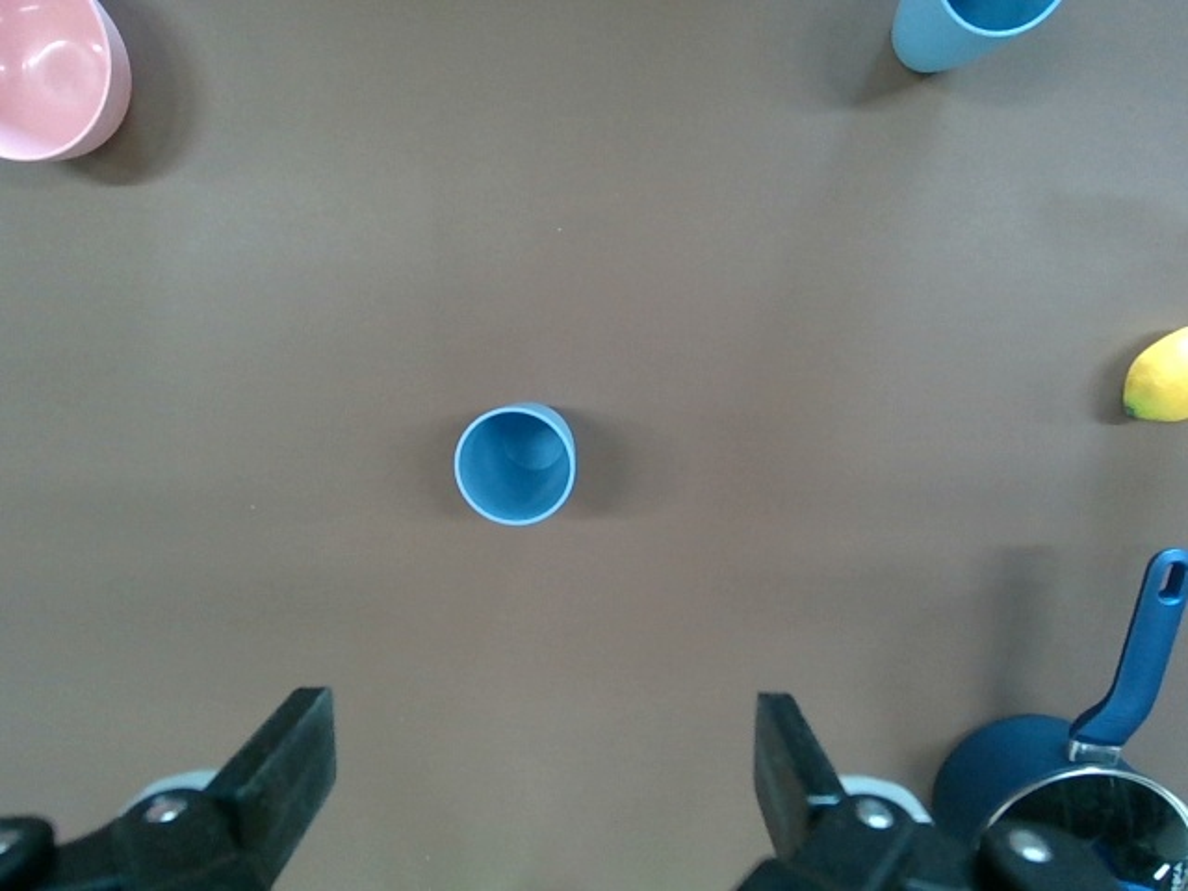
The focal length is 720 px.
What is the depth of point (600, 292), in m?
0.550
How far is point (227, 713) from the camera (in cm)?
62.7
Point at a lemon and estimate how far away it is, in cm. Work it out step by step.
Pixel: (1157, 379)
Edge pixels: (1155, 342), (1155, 420)
Size in the image = 420 - 342 = 78 px
Actual size ≈ 5.7 cm
Depth = focal length * actual size / size in the image = 720 * 5.7 / 78 = 52.6 cm
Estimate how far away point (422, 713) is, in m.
0.620
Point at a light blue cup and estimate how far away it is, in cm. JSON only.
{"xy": [516, 453], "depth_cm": 57.3}
